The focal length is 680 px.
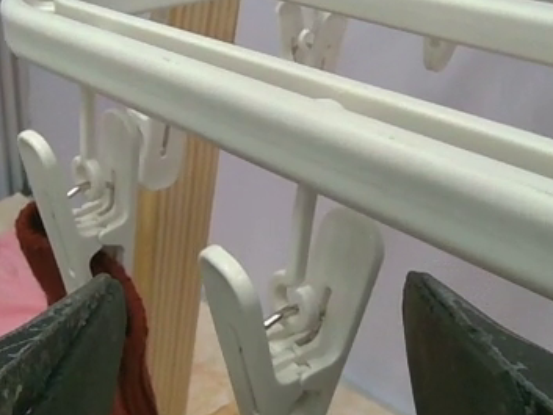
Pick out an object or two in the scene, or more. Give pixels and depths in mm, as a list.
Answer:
- empty clip (292,340): 139 mm

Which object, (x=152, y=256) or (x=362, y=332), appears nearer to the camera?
(x=152, y=256)

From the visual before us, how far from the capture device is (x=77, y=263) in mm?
167

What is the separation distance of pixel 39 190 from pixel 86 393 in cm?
6.1

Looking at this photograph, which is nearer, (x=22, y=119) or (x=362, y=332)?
(x=362, y=332)

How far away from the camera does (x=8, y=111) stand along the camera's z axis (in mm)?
918

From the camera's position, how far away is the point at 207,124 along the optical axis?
122 millimetres

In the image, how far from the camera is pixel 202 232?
16.13 inches

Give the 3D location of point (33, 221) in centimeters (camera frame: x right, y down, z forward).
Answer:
(-6.5, 0.4, 18.1)

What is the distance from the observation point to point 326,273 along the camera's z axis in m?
0.134

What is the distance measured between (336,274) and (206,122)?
0.039m

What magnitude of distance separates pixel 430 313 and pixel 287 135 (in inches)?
1.74

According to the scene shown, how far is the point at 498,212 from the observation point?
8.6 centimetres

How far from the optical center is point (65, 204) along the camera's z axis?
0.161m

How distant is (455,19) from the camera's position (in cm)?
17.2

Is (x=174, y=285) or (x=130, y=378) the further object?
(x=174, y=285)

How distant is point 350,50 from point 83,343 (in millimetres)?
510

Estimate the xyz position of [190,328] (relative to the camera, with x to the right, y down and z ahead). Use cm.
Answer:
(-5.6, 7.8, 44.3)
